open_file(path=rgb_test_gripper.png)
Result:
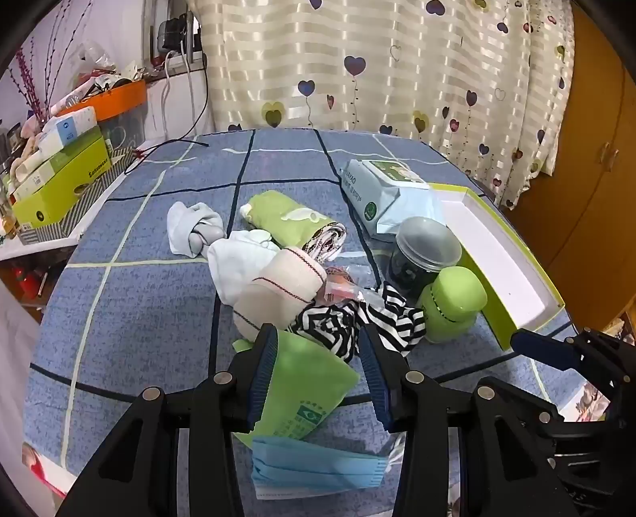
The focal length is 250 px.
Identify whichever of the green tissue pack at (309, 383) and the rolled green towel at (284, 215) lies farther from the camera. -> rolled green towel
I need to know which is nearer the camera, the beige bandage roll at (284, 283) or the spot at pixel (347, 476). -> spot at pixel (347, 476)
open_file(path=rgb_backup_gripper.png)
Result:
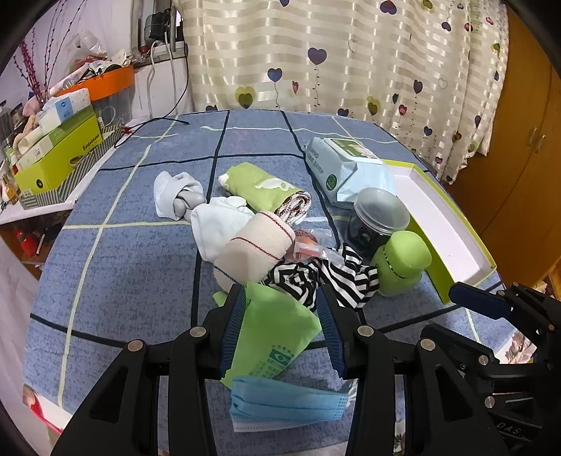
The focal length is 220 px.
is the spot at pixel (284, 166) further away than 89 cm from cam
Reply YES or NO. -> NO
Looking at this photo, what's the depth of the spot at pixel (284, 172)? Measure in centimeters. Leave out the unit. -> 34.6
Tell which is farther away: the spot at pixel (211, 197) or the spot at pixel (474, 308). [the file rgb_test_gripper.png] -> spot at pixel (211, 197)
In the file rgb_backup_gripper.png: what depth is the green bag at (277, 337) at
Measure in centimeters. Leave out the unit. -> 16.9
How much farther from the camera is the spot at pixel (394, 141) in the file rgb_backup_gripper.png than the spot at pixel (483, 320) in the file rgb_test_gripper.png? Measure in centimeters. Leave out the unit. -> 29.9
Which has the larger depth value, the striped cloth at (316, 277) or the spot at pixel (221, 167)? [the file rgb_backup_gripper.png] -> spot at pixel (221, 167)
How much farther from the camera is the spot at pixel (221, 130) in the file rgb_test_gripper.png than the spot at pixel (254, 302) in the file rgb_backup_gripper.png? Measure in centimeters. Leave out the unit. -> 39.4
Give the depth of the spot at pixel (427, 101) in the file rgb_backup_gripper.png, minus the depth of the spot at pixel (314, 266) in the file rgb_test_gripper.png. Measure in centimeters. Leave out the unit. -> 44.9
